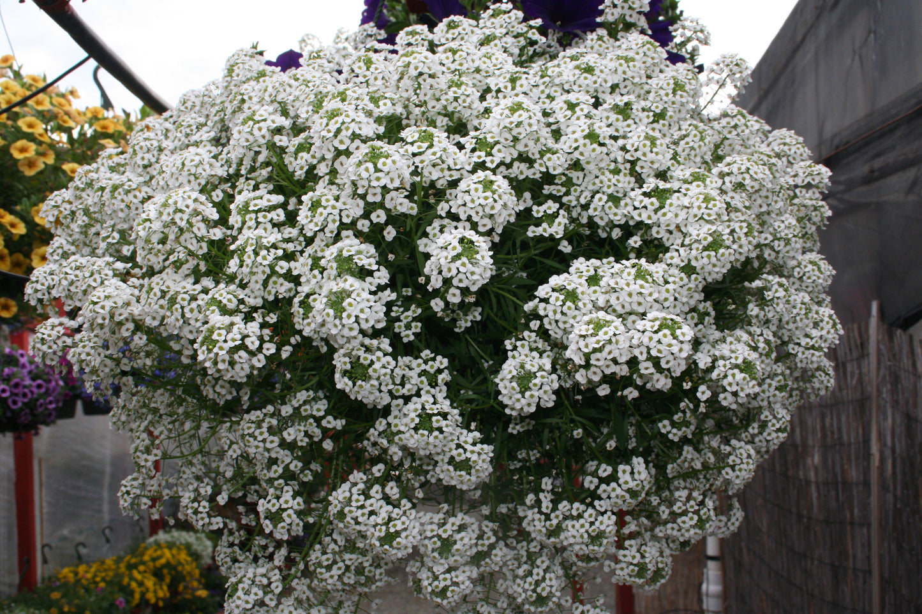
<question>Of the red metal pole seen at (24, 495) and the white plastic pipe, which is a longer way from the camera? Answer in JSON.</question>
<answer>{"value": "red metal pole"}</answer>
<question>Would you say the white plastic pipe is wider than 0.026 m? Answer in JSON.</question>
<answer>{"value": true}</answer>
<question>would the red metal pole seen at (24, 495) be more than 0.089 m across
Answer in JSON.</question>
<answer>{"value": false}</answer>
